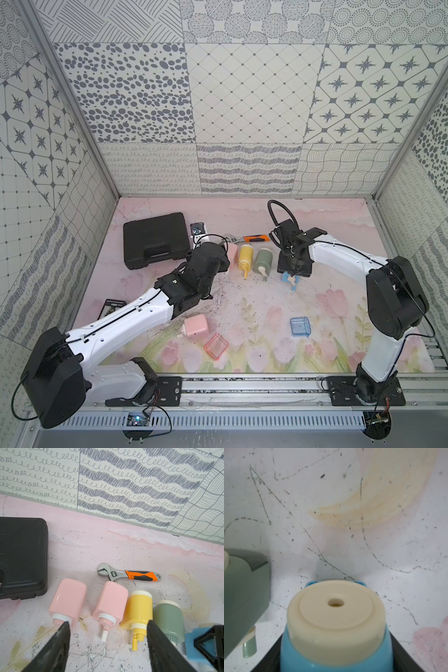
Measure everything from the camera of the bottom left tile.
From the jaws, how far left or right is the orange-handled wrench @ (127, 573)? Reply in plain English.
The off-center distance of the orange-handled wrench @ (127, 573) from the gripper centerline is 5.5 centimetres to the right.
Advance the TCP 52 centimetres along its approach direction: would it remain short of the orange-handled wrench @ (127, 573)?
No.
